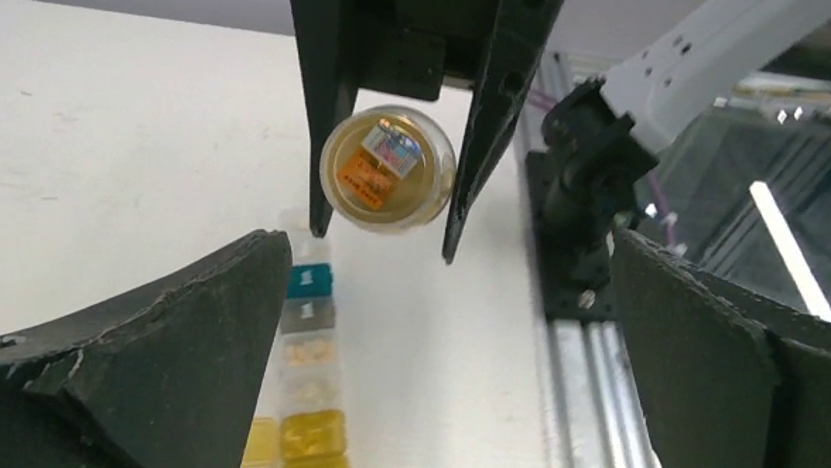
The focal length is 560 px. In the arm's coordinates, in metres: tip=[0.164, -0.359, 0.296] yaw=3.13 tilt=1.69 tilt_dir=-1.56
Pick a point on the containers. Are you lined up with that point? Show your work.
Containers: at (307, 355)
Going straight down, the gripper lands: below the picture
Offset right in the picture ≈ -0.070 m
Offset up in the picture ≈ 0.104 m
Picture right, in the arm's axes = (cos(yaw), sin(yaw)) = (cos(3.13), sin(3.13)) = (-1.000, 0.012)
Picture up, in the arm's axes = (-sin(yaw), cos(yaw)) = (-0.012, -1.000)
Move = offset right * picture right + offset up * picture up = -0.070 * (-1.000, 0.012) + 0.104 * (-0.012, -1.000) = (0.069, -0.105) m
New position = tip + move = (0.164, -0.359) + (0.069, -0.105) = (0.233, -0.464) m
Distance to move = sqrt(0.069^2 + (-0.105)^2) = 0.126 m
Lined up (within 0.02 m)? 0.126 >= 0.02, so no
